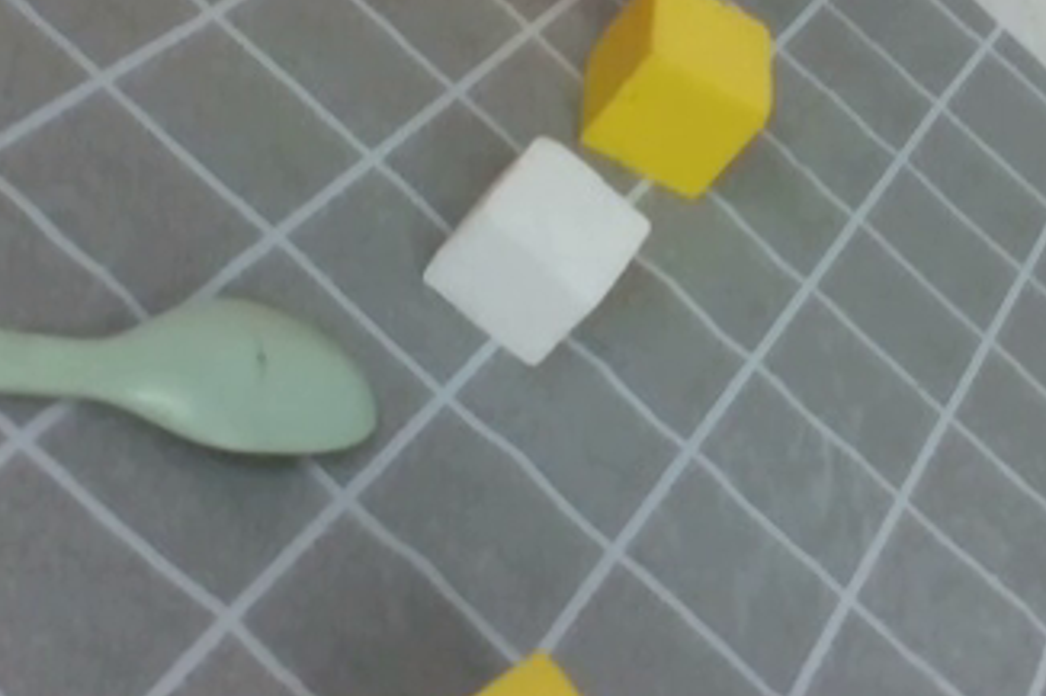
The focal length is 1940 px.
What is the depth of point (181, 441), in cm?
36.0
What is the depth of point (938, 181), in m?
0.567
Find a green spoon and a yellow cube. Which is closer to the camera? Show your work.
Green spoon: at (229, 373), depth ≈ 35.9 cm
Yellow cube: at (678, 97), depth ≈ 46.8 cm
Depths: 35.9 < 46.8
Answer: green spoon
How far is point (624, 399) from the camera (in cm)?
43.6
